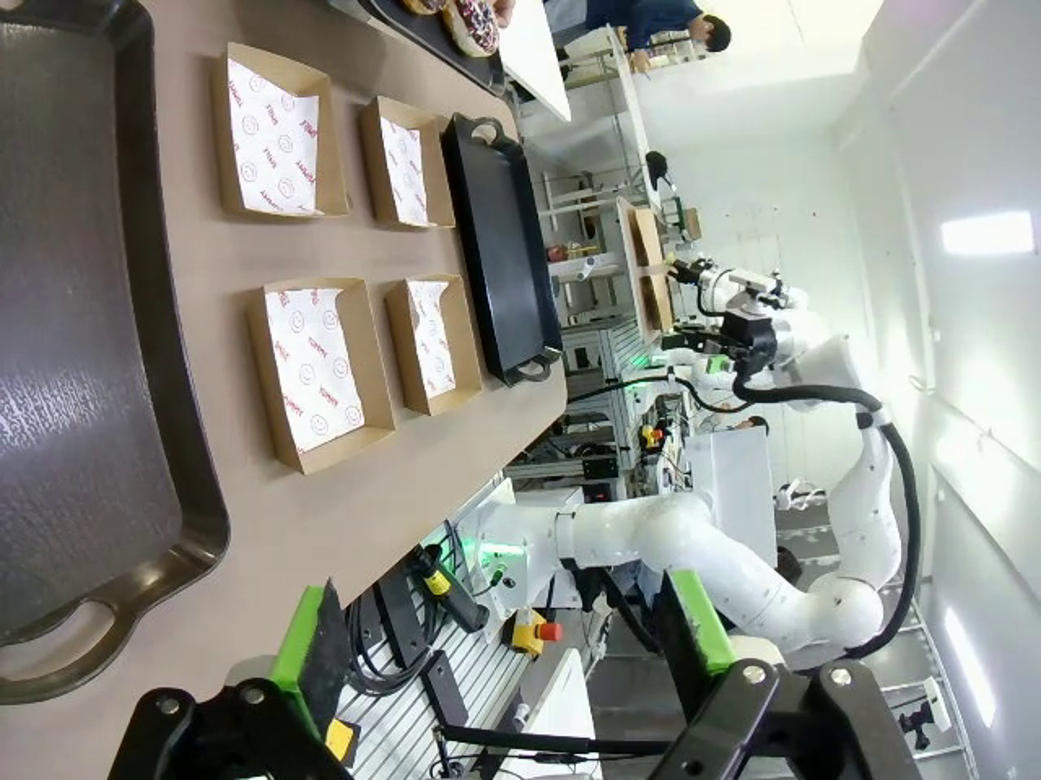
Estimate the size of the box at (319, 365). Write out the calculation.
Real span ~ 15.5 cm
Opposite edges: (303, 281), (339, 461)
Apparent span = sqrt((339 - 303)**2 + (461 - 281)**2) = 184 px
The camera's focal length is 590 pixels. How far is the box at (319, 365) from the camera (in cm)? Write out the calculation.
Depth = focal length * real span / apparent span = 590 * 15.5 / 184 = 49.7 cm
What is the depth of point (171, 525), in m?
0.321
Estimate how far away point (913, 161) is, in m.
2.818
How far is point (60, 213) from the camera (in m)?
0.258
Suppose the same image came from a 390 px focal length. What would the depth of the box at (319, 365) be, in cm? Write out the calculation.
Depth = focal length * real span / apparent span = 390 * 15.5 / 184 = 32.9 cm
